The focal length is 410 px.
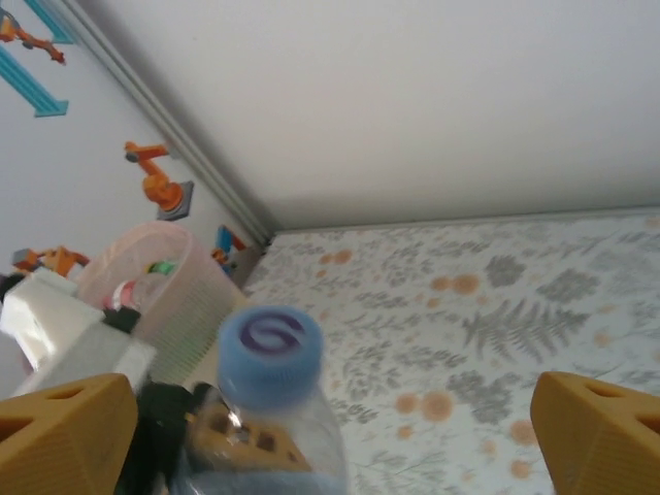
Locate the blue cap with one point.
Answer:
(270, 351)

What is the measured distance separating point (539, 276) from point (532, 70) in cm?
27.9

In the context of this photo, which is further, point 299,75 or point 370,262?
point 370,262

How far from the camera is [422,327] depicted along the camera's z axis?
24.18 inches

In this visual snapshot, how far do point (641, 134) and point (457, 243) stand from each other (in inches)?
11.42

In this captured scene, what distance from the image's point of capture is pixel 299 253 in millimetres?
893

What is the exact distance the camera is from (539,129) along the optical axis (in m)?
0.577

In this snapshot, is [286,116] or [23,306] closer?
[23,306]

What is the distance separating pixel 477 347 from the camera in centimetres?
55.0

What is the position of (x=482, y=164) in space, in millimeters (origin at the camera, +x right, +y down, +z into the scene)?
(246, -134, 660)

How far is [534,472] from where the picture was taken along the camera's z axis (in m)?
0.426

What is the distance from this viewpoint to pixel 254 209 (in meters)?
1.008

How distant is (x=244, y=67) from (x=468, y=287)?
0.526m

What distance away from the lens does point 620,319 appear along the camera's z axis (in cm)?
48.5

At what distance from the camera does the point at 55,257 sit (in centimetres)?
67.5

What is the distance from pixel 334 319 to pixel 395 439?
241 millimetres

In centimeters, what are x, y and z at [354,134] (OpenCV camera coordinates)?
(4.1, -19.9, 72.0)

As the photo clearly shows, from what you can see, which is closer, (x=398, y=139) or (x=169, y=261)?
(x=169, y=261)
